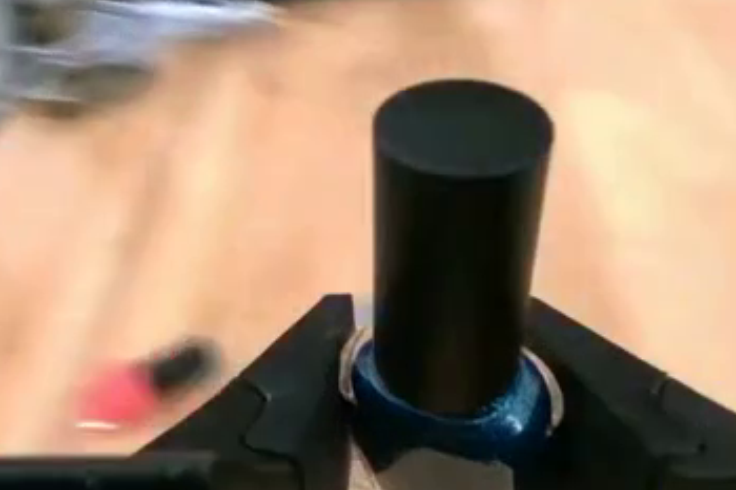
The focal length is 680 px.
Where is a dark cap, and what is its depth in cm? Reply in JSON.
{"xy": [461, 129], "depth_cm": 6.6}
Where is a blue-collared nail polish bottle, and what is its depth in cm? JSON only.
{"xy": [451, 392], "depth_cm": 7.3}
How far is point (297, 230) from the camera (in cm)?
36.1
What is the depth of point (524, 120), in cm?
6.7
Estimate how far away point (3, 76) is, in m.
0.547
